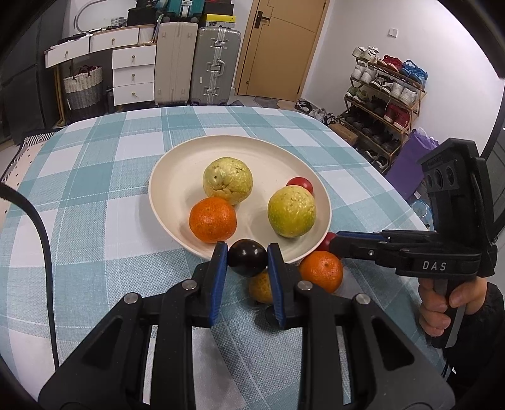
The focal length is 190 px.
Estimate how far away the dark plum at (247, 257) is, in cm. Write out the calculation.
True size ≈ 2.3 cm
Edge pixels: (238, 274), (256, 242)
Size in the image = √((256 − 238)² + (274 − 242)²) = 37 px
Depth = focal length × true size ÷ size in the image = 190 × 2.3 ÷ 37 = 11.8 cm
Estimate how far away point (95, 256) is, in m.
0.13
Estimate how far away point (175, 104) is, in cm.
142.5
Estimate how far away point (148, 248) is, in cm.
15.6
